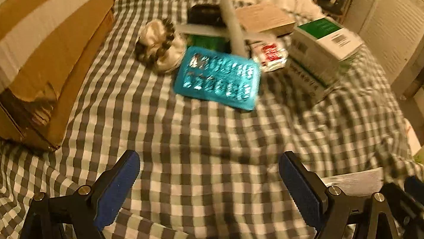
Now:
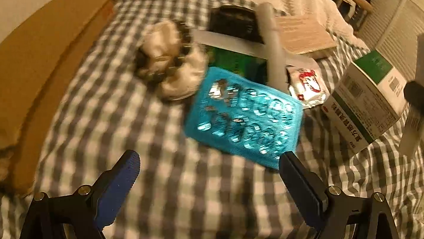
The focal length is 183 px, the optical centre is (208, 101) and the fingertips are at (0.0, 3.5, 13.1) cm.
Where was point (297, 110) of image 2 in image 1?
[256, 68]
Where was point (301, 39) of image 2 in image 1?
[261, 21]
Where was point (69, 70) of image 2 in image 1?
[87, 60]
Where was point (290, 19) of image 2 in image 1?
[252, 7]
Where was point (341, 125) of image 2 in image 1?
[300, 80]
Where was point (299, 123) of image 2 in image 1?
[258, 77]
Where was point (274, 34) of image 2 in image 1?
[233, 19]
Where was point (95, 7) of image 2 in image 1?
[100, 19]
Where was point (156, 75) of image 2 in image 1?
[152, 57]
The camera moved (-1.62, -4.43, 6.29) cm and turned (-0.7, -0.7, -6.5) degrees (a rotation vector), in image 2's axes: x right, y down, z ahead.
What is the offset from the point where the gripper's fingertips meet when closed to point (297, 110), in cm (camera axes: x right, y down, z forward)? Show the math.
Same point in image 1: (256, 68)
Lens distortion: small
Without the rotation = (256, 68) rotated by (0.7, 0.7, 6.5) degrees = (262, 71)
Shift in y = 71 − 110 = -39 px
Pixels from centre = 71 − 101 = -30 px
Depth = (focal length × move down − pixels from centre × move ahead) / shift = (183 × (-4.43) − (-30) × 6.29) / (-39) = (-810.69 − (-188.7)) / (-39) = -621.99 / (-39) = 15.9 cm
Right of the camera ≈ 8.4 cm
Down from the camera ≈ 0.8 cm
Offset = (right, down, depth) − fingertips = (8.4, 0.8, 15.9) − (0.0, 3.5, 13.1) = (8.4, -2.7, 2.8) cm
Would closing now pinch that exact spot? no
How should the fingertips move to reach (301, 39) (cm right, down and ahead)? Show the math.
Same point in image 1: (261, 21)
Lens distortion: too large to triangulate
Estimated depth ≈ 21.1 cm
Right of the camera ≈ 12.3 cm
Down from the camera ≈ -8.3 cm
Offset = (right, down, depth) − fingertips = (12.3, -8.3, 21.1) − (0.0, 3.5, 13.1) = (12.3, -11.8, 8.0) cm
Would closing now pinch that exact spot? no
